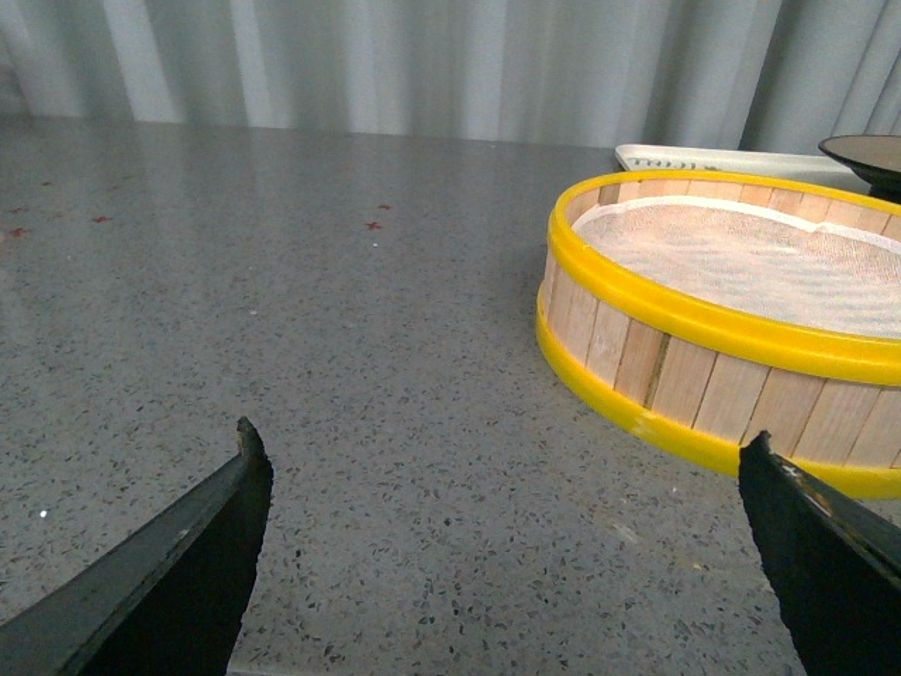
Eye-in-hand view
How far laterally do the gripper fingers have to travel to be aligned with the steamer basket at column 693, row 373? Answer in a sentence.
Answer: My estimate is 83 mm right.
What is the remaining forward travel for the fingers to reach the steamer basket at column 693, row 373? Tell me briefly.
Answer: 101 mm more.
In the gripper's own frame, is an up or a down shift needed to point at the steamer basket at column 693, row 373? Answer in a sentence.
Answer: Move the gripper down.
